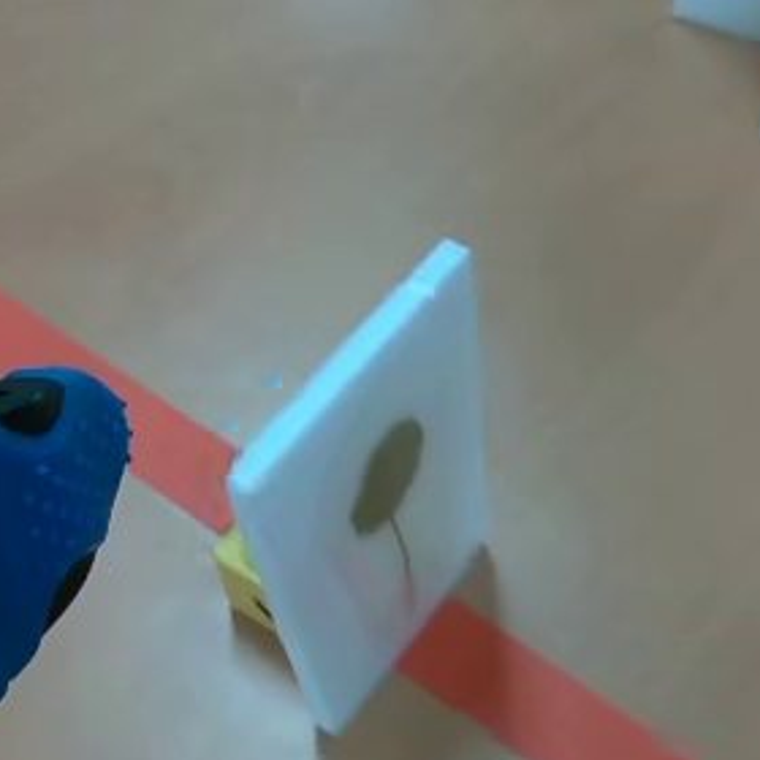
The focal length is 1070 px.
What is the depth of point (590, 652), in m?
0.220
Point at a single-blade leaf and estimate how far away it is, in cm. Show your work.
Position in the image: (378, 492)
Opposite edges: (361, 532), (415, 420)
Size in the image = √((415 - 361)² + (532 - 420)²) = 124 px
Actual size ≈ 2.1 cm
Distance from the camera = focal length × actual size / size in the image = 1070 × 2.1 / 124 = 18.1 cm
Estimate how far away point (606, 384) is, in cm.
26.9
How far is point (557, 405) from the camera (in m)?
0.264
